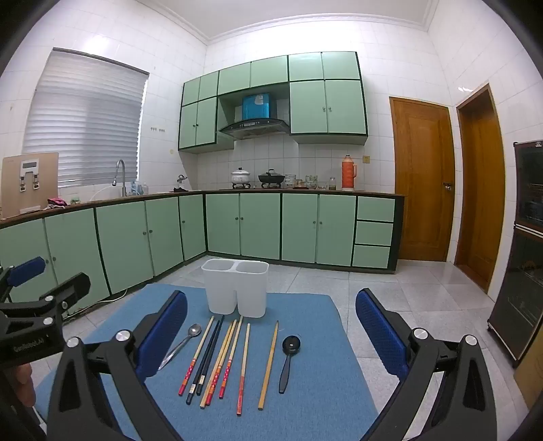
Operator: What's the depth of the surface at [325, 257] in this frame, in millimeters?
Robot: Around 2006 mm.
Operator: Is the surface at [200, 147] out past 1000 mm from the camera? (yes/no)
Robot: Yes.
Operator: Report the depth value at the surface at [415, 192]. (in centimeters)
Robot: About 203.6 cm from the camera.
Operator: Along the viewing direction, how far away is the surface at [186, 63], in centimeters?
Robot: 218.2 cm from the camera.
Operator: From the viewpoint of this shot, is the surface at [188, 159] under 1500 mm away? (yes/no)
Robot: No.
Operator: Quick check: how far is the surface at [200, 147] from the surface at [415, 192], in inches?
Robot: 107.6 in
